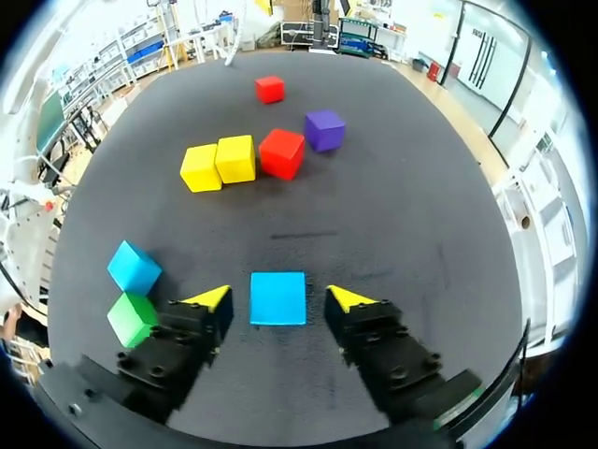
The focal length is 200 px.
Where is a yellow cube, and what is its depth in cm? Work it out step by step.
Pixel: (235, 156)
Edges: (215, 160), (254, 158)
Span in pixels = sqrt((254 - 215)^2 + (160 - 158)^2) = 39 px
Physical span ≈ 3.2 cm
Distance = focal length * physical span / span in pixels = 200 * 3.2 / 39 = 16.4 cm
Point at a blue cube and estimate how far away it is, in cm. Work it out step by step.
Pixel: (277, 301)
Edges: (250, 298), (306, 298)
Span in pixels = 306 - 250 = 56 px
Physical span ≈ 3.0 cm
Distance = focal length * physical span / span in pixels = 200 * 3.0 / 56 = 10.7 cm
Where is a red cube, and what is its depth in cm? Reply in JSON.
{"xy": [281, 149], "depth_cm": 15.5}
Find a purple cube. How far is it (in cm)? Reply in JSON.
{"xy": [324, 126], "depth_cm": 16.9}
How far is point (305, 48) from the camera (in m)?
2.401
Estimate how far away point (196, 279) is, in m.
0.134
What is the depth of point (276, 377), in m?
0.101
